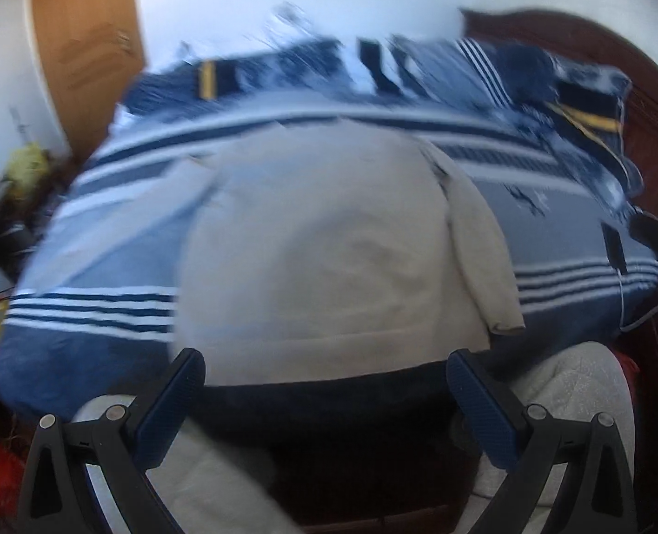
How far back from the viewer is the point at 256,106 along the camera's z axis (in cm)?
78.0

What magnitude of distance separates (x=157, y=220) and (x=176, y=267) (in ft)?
0.41

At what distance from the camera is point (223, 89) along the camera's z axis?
854 millimetres

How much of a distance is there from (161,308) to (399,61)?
1.05m

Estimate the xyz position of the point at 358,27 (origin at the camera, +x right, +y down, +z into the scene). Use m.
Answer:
(0.157, -1.271, 1.108)

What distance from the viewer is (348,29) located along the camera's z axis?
1.11m

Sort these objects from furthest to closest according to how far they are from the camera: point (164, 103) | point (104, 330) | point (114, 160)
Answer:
point (164, 103), point (114, 160), point (104, 330)

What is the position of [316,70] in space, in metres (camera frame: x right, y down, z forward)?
(-0.046, -0.733, 0.883)

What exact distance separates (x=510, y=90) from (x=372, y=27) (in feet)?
2.81

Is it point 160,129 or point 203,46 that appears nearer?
point 160,129

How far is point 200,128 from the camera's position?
0.68 metres

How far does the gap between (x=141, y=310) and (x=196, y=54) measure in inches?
44.51

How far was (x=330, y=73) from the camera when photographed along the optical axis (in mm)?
891

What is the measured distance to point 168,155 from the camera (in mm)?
585

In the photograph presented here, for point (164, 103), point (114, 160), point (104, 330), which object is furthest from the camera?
point (164, 103)

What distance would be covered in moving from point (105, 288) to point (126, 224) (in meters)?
0.14

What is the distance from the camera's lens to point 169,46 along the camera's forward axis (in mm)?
806

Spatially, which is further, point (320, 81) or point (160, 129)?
point (320, 81)

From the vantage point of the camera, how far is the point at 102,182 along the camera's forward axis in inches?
19.74

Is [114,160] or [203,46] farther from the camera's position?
[203,46]

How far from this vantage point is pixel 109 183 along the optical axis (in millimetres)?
503

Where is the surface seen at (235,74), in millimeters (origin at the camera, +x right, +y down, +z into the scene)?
(-345, -713, 839)

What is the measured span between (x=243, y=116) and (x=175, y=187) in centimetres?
38.0
